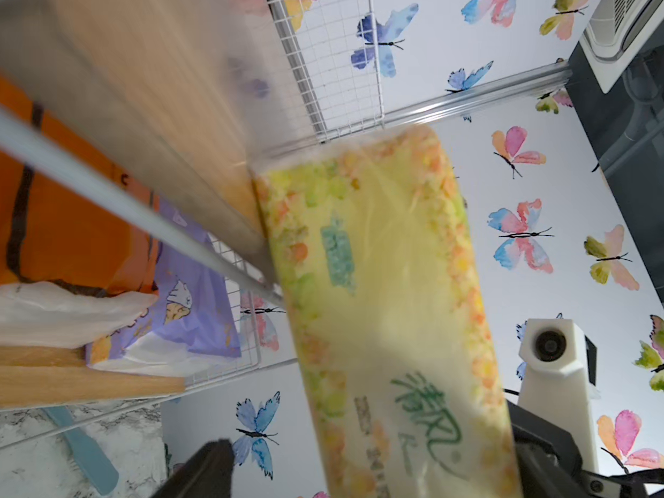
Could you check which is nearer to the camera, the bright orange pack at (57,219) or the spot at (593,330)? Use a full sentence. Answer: Looking at the bright orange pack at (57,219) and the spot at (593,330), what sits nearer the lens is the bright orange pack at (57,219).
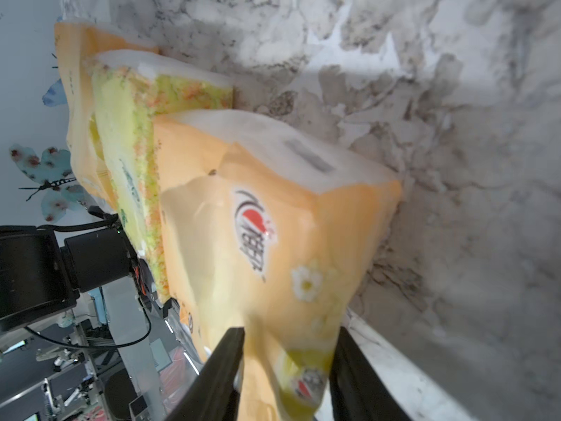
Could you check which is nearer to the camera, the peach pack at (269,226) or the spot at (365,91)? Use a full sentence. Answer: Looking at the peach pack at (269,226) and the spot at (365,91), what sits nearer the lens is the peach pack at (269,226).
